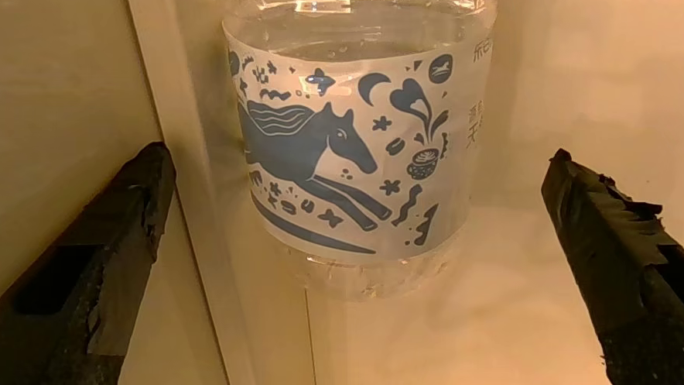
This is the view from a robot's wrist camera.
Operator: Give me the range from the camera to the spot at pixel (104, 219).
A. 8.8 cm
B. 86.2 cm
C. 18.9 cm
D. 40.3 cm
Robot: A. 8.8 cm
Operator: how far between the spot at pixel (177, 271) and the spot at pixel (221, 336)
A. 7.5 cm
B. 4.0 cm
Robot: B. 4.0 cm
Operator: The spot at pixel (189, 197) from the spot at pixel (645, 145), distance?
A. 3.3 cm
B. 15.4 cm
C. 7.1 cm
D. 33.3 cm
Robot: B. 15.4 cm
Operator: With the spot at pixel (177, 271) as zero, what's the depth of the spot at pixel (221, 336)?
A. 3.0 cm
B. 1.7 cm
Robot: A. 3.0 cm
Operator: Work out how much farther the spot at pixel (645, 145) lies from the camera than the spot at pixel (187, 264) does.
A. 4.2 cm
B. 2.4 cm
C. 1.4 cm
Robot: A. 4.2 cm
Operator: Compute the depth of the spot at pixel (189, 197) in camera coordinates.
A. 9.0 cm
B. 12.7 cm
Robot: B. 12.7 cm
